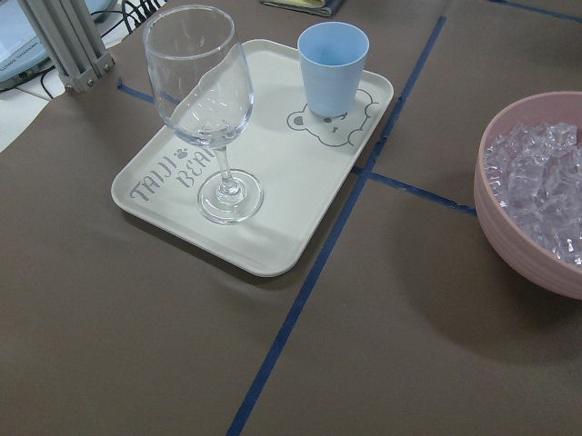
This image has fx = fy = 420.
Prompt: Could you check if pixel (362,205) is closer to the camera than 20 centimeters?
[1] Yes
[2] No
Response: [2] No

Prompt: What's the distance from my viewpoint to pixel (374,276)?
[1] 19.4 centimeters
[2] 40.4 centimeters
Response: [2] 40.4 centimeters

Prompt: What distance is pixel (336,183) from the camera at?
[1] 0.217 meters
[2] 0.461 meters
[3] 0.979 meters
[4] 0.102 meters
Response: [2] 0.461 meters

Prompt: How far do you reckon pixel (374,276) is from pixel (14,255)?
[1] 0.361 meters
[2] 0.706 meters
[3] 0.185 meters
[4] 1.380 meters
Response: [1] 0.361 meters

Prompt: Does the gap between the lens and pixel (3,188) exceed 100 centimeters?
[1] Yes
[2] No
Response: [2] No

